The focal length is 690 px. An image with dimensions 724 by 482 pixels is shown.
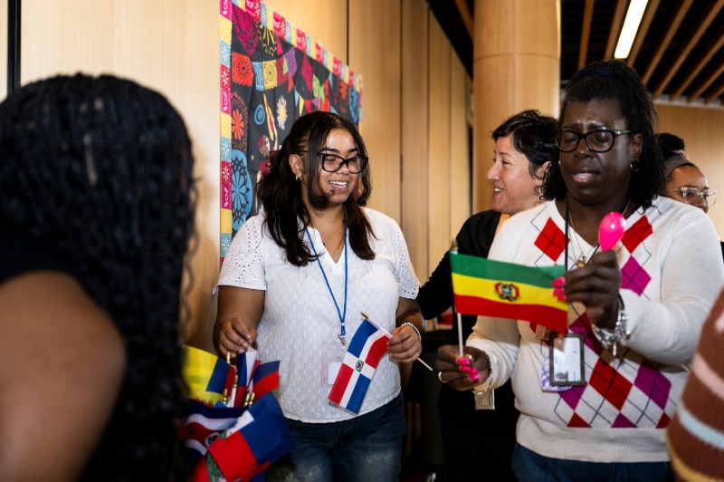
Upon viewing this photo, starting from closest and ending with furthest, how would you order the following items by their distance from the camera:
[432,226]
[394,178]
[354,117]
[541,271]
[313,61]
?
[541,271] → [313,61] → [354,117] → [394,178] → [432,226]

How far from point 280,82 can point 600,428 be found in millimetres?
1973

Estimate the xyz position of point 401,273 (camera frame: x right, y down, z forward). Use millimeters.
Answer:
(150, 122, 2623)

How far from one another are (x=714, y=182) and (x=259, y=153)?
13.8 meters

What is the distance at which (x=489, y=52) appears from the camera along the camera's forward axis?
18.7ft

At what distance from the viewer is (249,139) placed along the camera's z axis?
107 inches

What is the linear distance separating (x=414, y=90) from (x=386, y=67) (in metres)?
1.24

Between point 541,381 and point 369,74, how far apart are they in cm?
338

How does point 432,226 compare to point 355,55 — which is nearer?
point 355,55

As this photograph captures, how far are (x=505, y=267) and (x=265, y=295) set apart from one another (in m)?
1.01

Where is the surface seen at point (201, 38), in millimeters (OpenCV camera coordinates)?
(-565, -711, 2424)

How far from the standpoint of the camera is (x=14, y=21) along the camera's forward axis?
5.26 feet

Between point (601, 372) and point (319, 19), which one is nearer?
point (601, 372)

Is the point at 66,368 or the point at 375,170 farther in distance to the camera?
the point at 375,170

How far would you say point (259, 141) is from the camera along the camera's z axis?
2801 millimetres

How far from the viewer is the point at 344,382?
2.25 m

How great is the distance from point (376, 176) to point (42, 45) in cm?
321

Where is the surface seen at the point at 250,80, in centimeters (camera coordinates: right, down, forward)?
(-44, -64, 273)

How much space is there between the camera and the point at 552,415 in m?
1.70

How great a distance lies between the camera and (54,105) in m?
0.98

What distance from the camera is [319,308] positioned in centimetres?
232

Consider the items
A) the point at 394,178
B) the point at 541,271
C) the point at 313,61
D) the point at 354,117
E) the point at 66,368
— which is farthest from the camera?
the point at 394,178

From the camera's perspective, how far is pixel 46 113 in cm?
97
